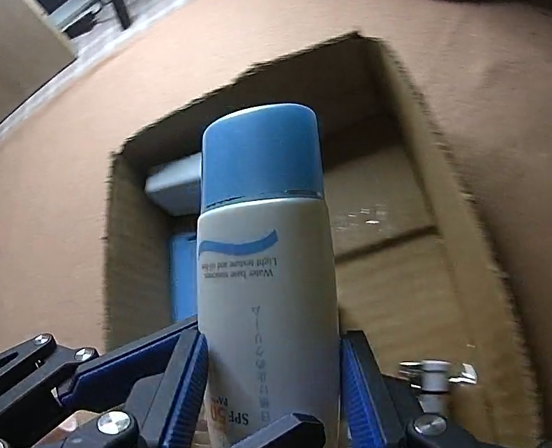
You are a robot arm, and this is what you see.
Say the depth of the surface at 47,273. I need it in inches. 12.9 in from the camera.
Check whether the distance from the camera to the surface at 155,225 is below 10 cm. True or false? false
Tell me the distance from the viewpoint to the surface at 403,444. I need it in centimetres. The surface at 403,444 sits about 7.5 cm away.
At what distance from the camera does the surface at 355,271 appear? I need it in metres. 0.216 m.
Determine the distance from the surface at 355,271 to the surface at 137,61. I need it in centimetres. Roughly 31.2 cm in a straight line.
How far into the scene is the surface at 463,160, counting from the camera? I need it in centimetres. Estimated at 22.0 cm.
